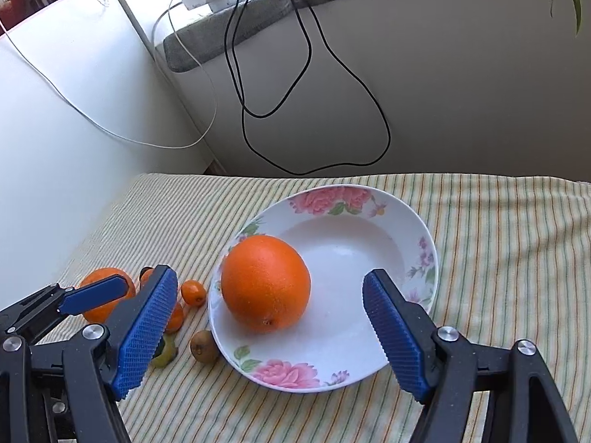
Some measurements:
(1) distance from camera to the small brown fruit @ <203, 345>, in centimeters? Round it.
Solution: 22 cm
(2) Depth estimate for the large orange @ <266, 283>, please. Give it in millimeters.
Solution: 187 mm
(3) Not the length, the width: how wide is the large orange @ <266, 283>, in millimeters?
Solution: 62 mm
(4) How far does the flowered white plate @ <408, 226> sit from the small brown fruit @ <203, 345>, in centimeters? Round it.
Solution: 19 cm
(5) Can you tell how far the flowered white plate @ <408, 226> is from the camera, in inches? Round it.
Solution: 8 in
